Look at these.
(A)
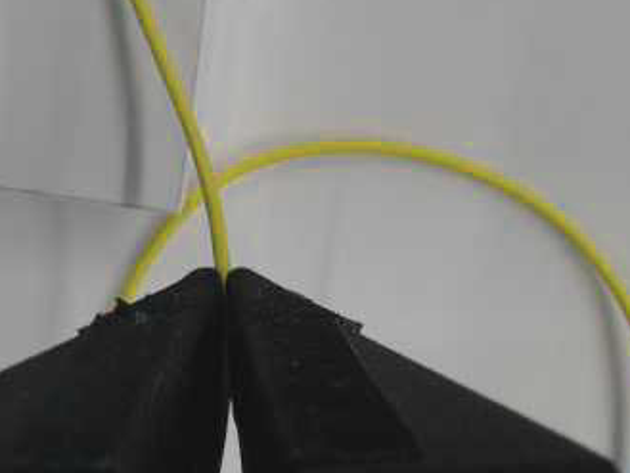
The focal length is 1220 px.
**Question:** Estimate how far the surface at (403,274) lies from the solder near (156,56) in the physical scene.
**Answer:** Roughly 6.4 cm

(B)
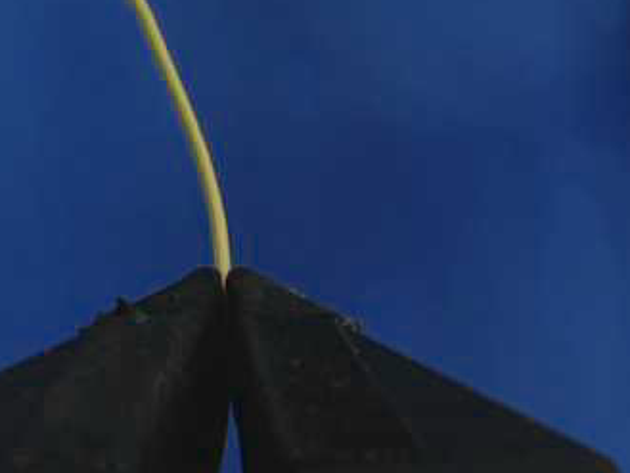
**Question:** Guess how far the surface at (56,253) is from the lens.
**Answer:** Roughly 30.4 cm

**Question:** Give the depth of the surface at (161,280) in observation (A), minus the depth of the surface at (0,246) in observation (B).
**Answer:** -9.1 cm

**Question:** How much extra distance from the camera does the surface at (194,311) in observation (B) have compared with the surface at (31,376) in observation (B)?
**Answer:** Roughly 3.1 cm

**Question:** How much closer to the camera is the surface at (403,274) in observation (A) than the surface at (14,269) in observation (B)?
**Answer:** 8.2 cm

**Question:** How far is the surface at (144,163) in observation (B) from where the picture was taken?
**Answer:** Roughly 32.1 cm

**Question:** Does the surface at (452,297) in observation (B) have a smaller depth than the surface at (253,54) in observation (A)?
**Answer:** No

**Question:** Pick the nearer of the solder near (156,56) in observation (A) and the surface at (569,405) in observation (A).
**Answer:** The solder near (156,56) in observation (A)

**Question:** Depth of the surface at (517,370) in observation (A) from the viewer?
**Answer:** Roughly 22.3 cm

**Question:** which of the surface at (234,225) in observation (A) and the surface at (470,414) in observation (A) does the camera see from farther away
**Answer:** The surface at (234,225) in observation (A)

